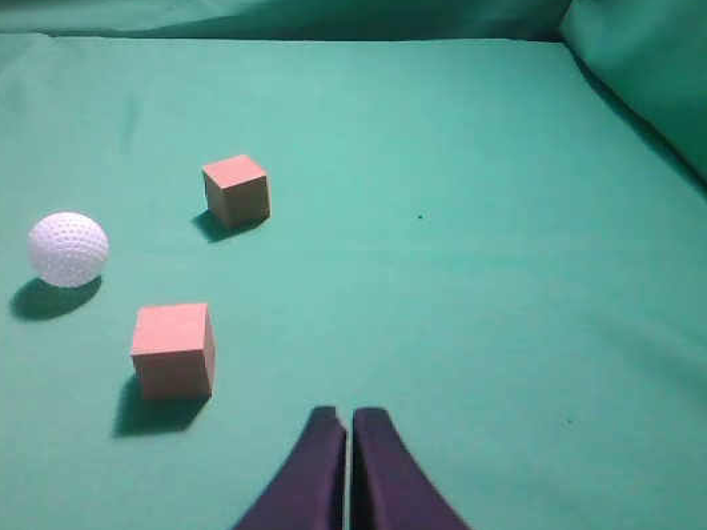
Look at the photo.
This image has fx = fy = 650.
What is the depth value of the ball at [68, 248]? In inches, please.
13.0 in
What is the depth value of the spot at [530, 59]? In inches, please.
24.4 in
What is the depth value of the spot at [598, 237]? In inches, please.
15.5 in
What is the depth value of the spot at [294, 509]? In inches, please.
3.1 in
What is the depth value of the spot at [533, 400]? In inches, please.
11.5 in
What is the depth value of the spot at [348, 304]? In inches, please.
13.5 in
